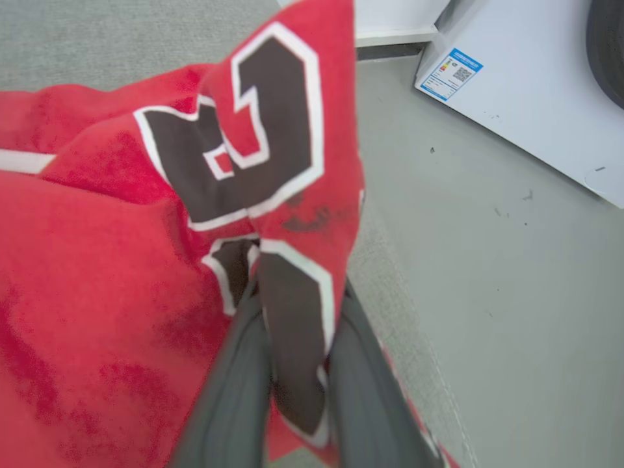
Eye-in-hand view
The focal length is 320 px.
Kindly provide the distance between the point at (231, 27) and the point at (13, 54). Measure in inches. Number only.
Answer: 5.0
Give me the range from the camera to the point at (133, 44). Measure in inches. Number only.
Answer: 6.9
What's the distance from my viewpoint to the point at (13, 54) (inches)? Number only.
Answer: 5.8
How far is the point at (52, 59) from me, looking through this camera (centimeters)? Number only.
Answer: 15.3
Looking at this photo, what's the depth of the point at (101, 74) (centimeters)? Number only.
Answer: 16.0
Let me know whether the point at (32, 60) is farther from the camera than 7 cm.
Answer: Yep.
